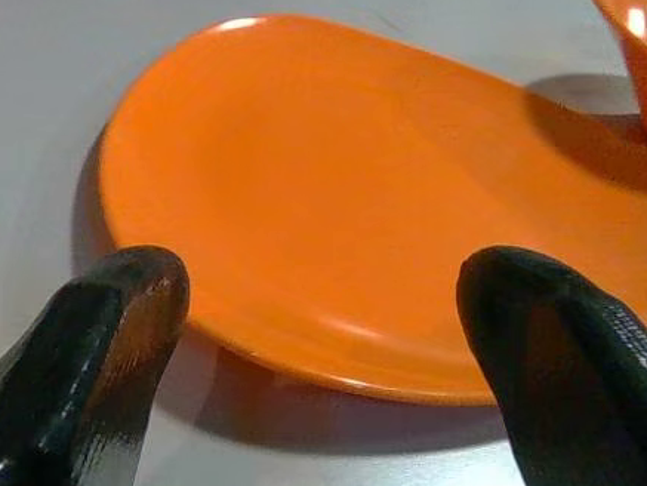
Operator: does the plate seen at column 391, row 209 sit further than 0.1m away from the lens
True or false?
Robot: True
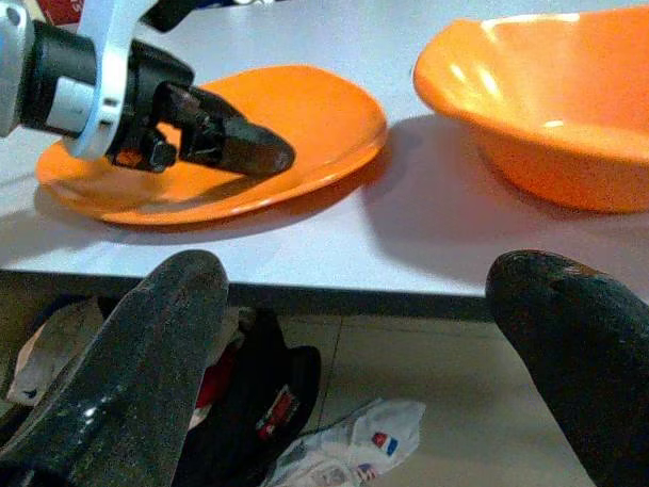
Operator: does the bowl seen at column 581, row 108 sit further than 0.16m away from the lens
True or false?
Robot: True
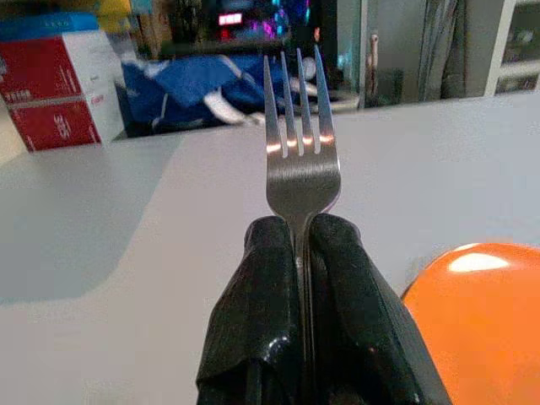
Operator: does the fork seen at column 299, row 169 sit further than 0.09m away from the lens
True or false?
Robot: True
